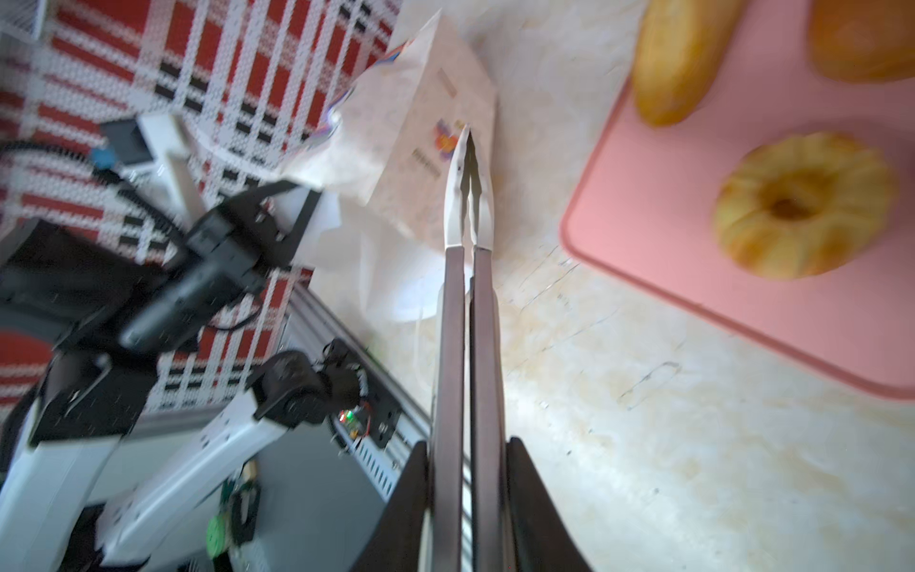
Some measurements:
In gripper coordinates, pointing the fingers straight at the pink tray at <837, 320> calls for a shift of 25.6 centimeters to the right and 3.4 centimeters down.
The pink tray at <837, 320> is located 28.4 centimeters from the end effector's fingertips.
